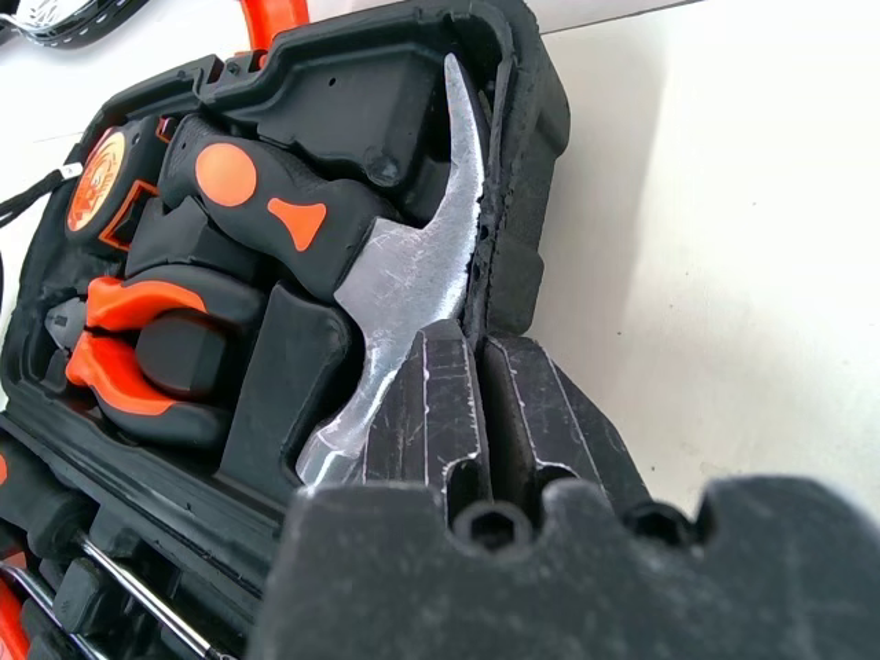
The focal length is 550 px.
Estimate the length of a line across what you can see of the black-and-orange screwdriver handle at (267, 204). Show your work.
Actual span ≈ 2.9 cm
Edge pixels: (243, 244), (296, 158)
Apparent span = √((296 − 243)² + (244 − 158)²) = 101 px
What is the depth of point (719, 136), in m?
0.122
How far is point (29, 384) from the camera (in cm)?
21.0
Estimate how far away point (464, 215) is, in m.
0.106
